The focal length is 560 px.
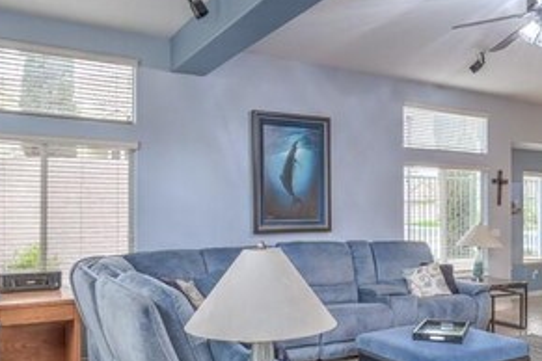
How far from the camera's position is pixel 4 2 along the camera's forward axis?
447cm

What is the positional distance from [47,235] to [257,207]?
1.86 m

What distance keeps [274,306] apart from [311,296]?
153mm

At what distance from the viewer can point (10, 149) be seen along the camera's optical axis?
182 inches

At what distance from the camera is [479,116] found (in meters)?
7.09

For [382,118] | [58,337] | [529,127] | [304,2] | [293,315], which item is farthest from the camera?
[529,127]

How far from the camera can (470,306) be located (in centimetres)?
522

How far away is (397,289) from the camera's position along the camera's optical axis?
5452 millimetres

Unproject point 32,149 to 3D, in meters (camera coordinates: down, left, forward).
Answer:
(-0.23, 1.88, 4.70)

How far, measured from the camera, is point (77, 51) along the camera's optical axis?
15.9ft

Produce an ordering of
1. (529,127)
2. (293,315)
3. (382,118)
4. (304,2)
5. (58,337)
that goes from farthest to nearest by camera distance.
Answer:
(529,127), (382,118), (58,337), (304,2), (293,315)

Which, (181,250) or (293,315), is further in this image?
(181,250)

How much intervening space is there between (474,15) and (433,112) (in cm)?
256

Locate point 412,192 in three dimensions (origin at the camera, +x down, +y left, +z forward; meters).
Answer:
(0.16, -1.74, 6.60)

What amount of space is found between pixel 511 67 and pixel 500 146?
68.4 inches

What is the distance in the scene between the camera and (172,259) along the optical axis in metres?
4.76

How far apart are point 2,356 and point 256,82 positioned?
3.20 metres

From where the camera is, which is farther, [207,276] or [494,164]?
[494,164]

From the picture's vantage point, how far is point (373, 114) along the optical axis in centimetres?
624

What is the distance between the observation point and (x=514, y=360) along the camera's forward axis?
3.57m

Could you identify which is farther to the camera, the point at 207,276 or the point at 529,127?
the point at 529,127

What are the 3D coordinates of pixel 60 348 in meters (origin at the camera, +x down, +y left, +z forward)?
(1.35, 1.64, 4.56)

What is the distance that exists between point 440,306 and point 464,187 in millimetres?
2433
